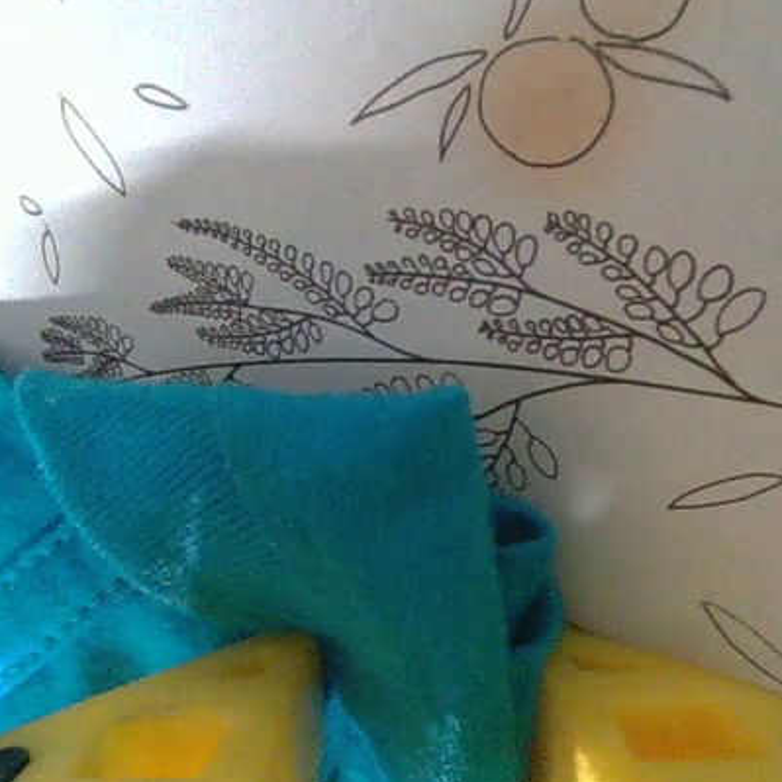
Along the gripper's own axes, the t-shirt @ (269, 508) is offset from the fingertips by 0.015 m to the left, 0.030 m up and 0.010 m back.
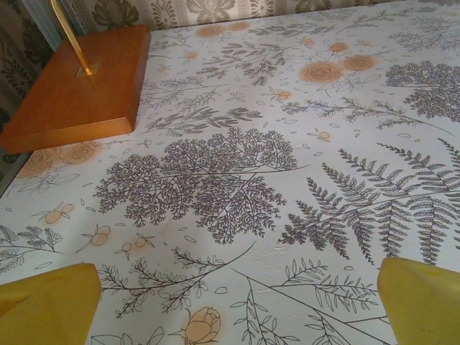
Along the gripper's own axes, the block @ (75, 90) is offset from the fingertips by 0.166 m to the left, 0.023 m up and 0.227 m forward.
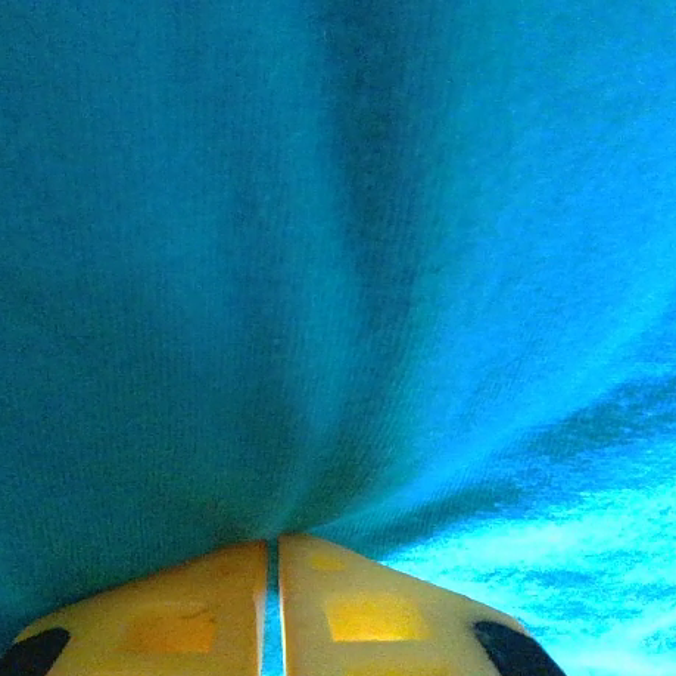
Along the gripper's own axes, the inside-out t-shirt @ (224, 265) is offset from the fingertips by 0.006 m to the left, 0.053 m up and 0.007 m back.
